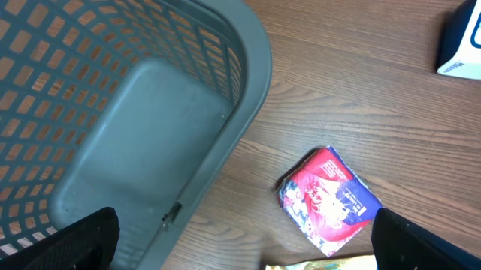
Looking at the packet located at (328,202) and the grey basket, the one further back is the grey basket.
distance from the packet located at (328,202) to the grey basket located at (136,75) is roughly 0.403 m
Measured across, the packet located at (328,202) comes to 0.121 m.
